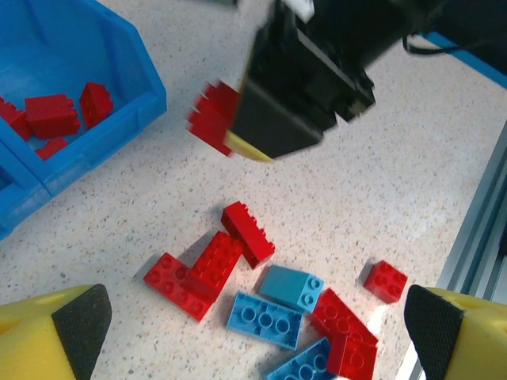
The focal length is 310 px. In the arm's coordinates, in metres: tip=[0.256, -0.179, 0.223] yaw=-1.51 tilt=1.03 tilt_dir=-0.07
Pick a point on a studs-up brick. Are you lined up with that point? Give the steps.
Studs-up brick: at (266, 321)
Spot straight below the gripper: (209, 348)
Gap right in the picture ≈ 0.047 m
Gap up in the picture ≈ 0.022 m
Picture right, in the arm's axes = (cos(yaw), sin(yaw)) = (cos(-1.51), sin(-1.51)) = (0.061, -0.998)
Picture up, in the arm's axes = (-sin(yaw), cos(yaw)) = (0.998, 0.061)
Move = gap right × picture right + gap up × picture up = 0.047 × (0.061, -0.998) + 0.022 × (0.998, 0.061) = (0.025, -0.046) m
New position = tip + move = (0.256, -0.179) + (0.025, -0.046) = (0.281, -0.225) m
Distance to move = √(0.025² + (-0.046)²) = 0.052 m
Lined up (within 0.02 m)? 0.052 ≥ 0.02, so no
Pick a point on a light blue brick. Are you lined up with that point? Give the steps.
Light blue brick: at (296, 289)
Spot straight below the gripper: (209, 348)
Gap right in the picture ≈ 0.072 m
Gap up in the picture ≈ 0.048 m
Picture right, in the arm's axes = (cos(yaw), sin(yaw)) = (cos(-1.51), sin(-1.51)) = (0.061, -0.998)
Picture up, in the arm's axes = (-sin(yaw), cos(yaw)) = (0.998, 0.061)
Move = gap right × picture right + gap up × picture up = 0.072 × (0.061, -0.998) + 0.048 × (0.998, 0.061) = (0.052, -0.069) m
New position = tip + move = (0.256, -0.179) + (0.052, -0.069) = (0.308, -0.248) m
Distance to move = √(0.052² + (-0.069)²) = 0.086 m
Lined up (within 0.02 m)? 0.086 ≥ 0.02, so no
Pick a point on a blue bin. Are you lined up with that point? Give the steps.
Blue bin: at (60, 45)
Spot straight below the gripper: (209, 348)
Gap right in the picture ≈ -0.214 m
Gap up in the picture ≈ 0.330 m
Picture right, in the arm's axes = (cos(yaw), sin(yaw)) = (cos(-1.51), sin(-1.51)) = (0.061, -0.998)
Picture up, in the arm's axes = (-sin(yaw), cos(yaw)) = (0.998, 0.061)
Move = gap right × picture right + gap up × picture up = -0.214 × (0.061, -0.998) + 0.330 × (0.998, 0.061) = (0.316, 0.234) m
New position = tip + move = (0.256, -0.179) + (0.316, 0.234) = (0.572, 0.055) m
Distance to move = √(0.316² + 0.234²) = 0.393 m
Lined up (within 0.02 m)? 0.393 ≥ 0.02, so no
